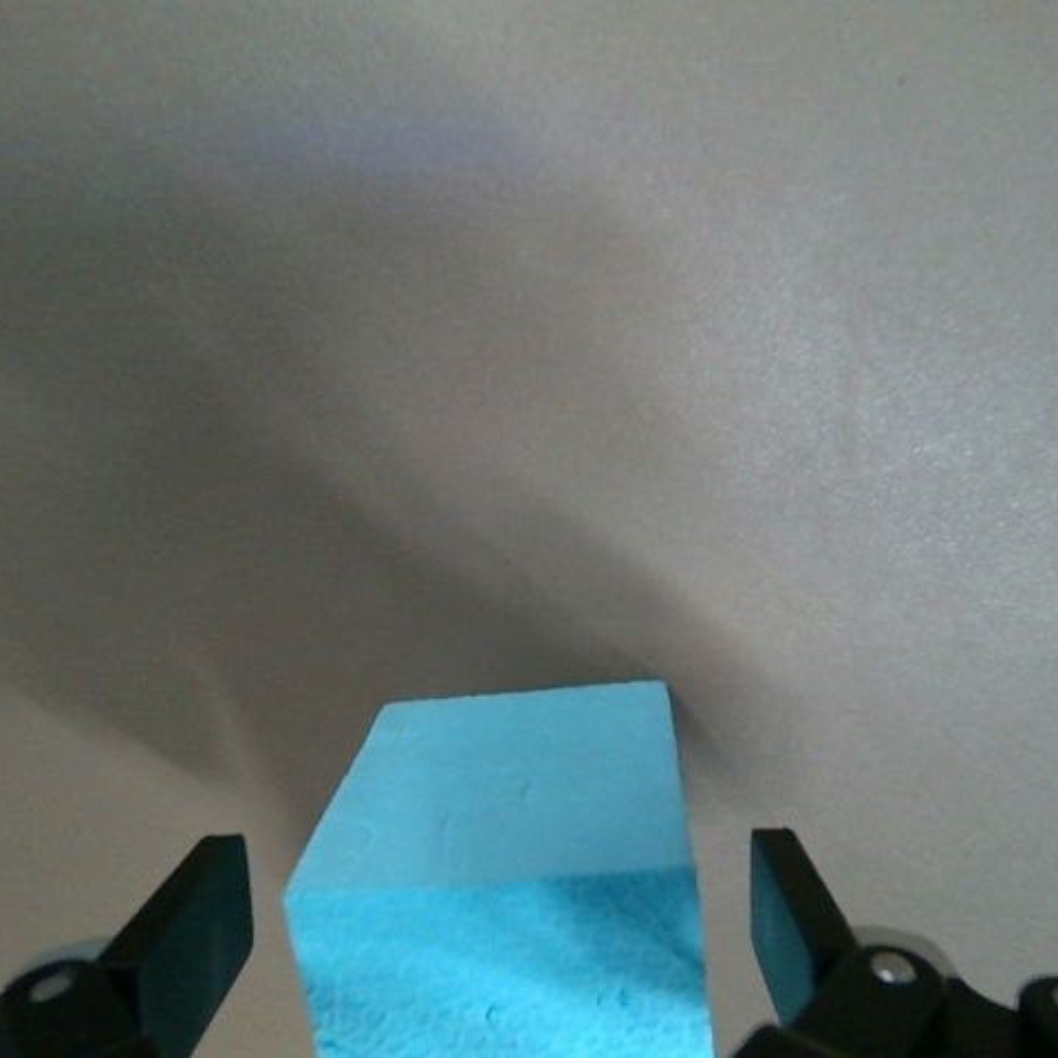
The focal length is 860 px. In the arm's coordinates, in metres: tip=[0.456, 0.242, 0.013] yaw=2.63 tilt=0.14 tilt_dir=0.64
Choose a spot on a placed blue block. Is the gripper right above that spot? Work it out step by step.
Placed blue block: pixel (492, 893)
Going straight down, the gripper lands at: (502, 843)
Offset right in the picture ≈ 0.004 m
Offset up in the picture ≈ 0.020 m (measured in the arm's xy plane; from this camera angle, the point appears below the landing spot)
Picture right, in the arm's axes = (cos(yaw), sin(yaw)) = (cos(2.63), sin(2.63)) = (-0.872, 0.490)
Picture up, in the arm's axes = (-sin(yaw), cos(yaw)) = (-0.490, -0.872)
Move = offset right · picture right + offset up · picture up = 0.004 · (-0.872, 0.490) + 0.020 · (-0.490, -0.872) = (-0.013, -0.015) m
Target = tip + move = (0.456, 0.242) + (-0.013, -0.015) = (0.443, 0.227) m
Length of the move = √((-0.013)² + (-0.015)²) = 0.01985 m
Lined up (within 0.02 m)? 0.01985 < 0.02, so yes
